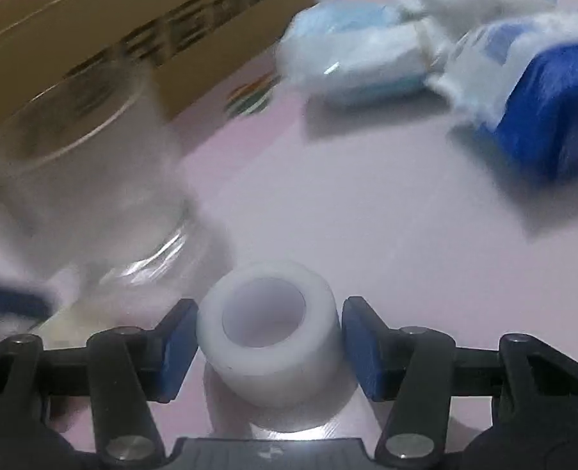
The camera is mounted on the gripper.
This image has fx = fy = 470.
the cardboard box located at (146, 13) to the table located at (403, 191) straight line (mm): 183
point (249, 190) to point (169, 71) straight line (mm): 113
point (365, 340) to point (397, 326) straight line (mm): 68
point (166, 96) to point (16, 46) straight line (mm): 112
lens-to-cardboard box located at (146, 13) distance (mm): 257
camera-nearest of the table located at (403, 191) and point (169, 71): table located at (403, 191)
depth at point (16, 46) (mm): 202
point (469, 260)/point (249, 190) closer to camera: point (469, 260)
